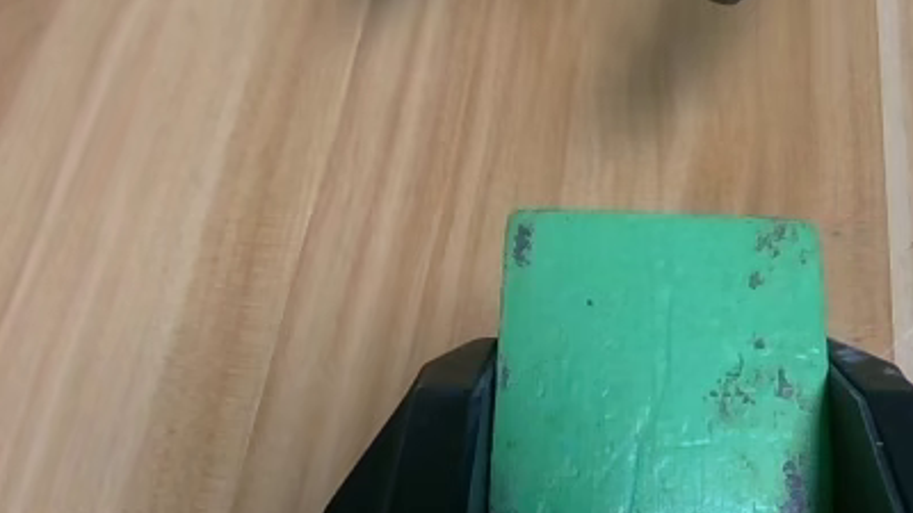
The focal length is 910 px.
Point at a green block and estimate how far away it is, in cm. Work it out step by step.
Pixel: (656, 377)
Edges: (499, 369), (825, 382)
Size in the image = √((825 - 499)² + (382 - 369)²) = 326 px
Real size ≈ 3.9 cm
Distance = focal length · real size / size in the image = 910 · 3.9 / 326 = 10.9 cm
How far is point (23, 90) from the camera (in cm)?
22.3
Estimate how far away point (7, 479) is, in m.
0.180
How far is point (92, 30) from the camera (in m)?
0.233
